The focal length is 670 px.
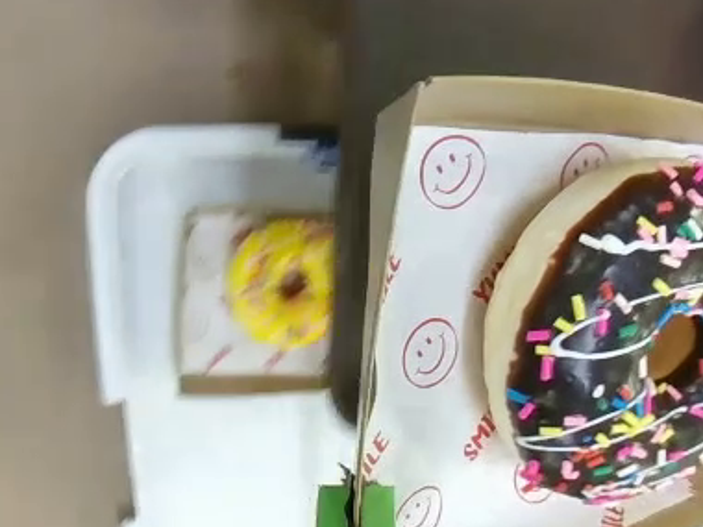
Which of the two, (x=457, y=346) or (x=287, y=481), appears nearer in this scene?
(x=457, y=346)

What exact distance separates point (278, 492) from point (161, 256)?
0.220 m

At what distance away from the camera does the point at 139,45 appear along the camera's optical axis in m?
0.425

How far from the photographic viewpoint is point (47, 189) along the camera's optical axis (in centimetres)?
41.7

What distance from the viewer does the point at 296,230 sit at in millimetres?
456

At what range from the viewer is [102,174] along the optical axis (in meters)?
0.407

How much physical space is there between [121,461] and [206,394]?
85mm

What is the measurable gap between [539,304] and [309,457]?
0.409 meters

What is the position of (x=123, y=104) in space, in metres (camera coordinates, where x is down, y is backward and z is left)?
(-0.111, -0.428, 0.153)

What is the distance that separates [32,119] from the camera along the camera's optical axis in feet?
1.327

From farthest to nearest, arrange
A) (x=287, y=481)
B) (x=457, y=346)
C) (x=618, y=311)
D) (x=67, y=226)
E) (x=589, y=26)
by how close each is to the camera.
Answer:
1. (x=287, y=481)
2. (x=67, y=226)
3. (x=589, y=26)
4. (x=457, y=346)
5. (x=618, y=311)

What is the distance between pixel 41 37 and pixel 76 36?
24 millimetres

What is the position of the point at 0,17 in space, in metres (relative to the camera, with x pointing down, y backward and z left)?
(-0.169, -0.381, 0.229)

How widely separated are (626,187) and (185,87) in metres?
0.351

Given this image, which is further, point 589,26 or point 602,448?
point 589,26

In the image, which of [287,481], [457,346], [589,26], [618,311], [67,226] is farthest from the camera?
[287,481]

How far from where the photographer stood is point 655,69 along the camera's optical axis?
1.133 ft

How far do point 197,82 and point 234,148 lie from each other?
0.057 m

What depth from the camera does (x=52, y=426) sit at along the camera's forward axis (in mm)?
444

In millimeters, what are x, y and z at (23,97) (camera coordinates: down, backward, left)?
(-116, -399, 215)

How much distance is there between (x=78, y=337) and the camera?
44.2cm

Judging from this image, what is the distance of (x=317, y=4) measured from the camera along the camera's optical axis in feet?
1.540

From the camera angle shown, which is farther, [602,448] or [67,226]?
[67,226]
